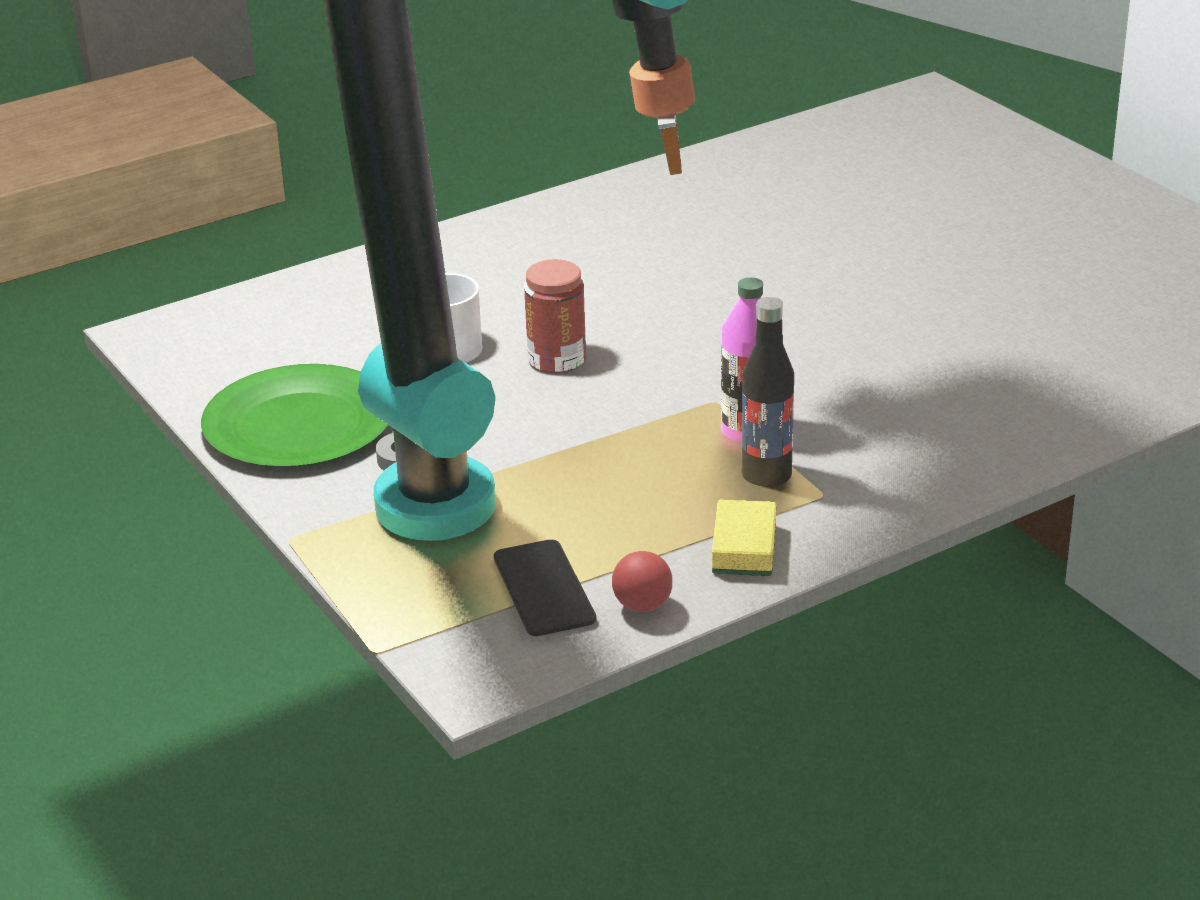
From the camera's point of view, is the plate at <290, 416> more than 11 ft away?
no
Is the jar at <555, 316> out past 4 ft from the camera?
yes
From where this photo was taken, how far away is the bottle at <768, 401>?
around 8.3 ft
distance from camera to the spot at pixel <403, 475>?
around 8.2 ft
